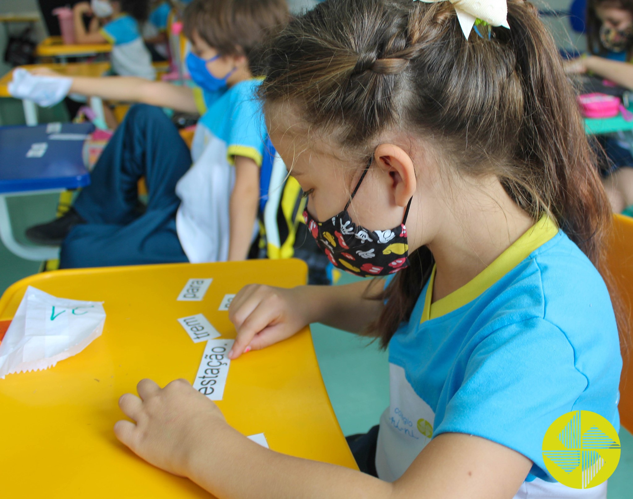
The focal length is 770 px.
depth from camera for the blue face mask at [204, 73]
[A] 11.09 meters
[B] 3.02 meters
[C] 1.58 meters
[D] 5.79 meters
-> [C]
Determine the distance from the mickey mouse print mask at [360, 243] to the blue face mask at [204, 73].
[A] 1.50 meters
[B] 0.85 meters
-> [B]
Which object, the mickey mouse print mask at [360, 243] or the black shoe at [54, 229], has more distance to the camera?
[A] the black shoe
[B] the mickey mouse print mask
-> [A]
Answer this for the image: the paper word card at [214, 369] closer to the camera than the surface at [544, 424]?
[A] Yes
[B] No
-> [B]
